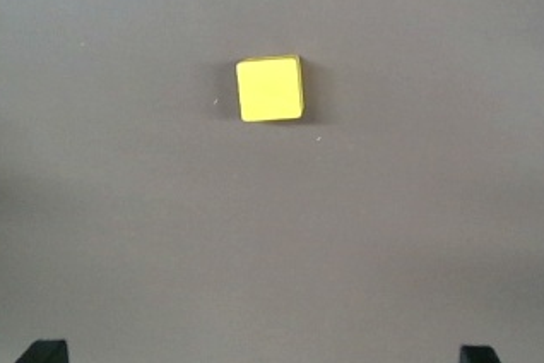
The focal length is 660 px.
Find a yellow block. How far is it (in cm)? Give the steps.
Pixel: (269, 83)
Opposite edges: (267, 57), (273, 120)
Apparent size = √((273 - 267)² + (120 - 57)²) = 63 px
True size ≈ 5.2 cm
Depth = focal length · true size / apparent size = 660 · 5.2 / 63 = 54.5 cm
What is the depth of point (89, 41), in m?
0.59
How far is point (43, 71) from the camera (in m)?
0.60
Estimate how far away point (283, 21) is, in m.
0.58
